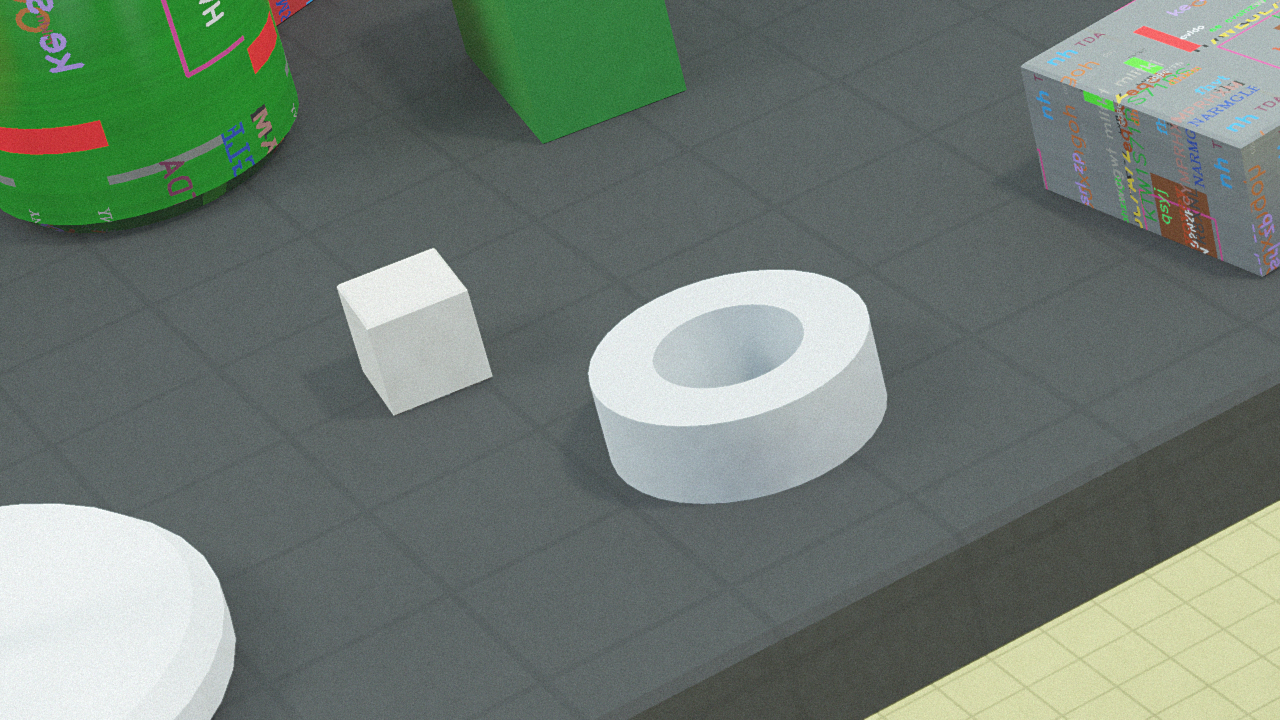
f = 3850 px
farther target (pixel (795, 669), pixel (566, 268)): pixel (566, 268)
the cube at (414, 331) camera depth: 832 millimetres
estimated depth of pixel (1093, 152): 835 millimetres
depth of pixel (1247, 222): 800 millimetres
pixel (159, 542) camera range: 781 millimetres
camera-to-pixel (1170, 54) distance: 829 millimetres
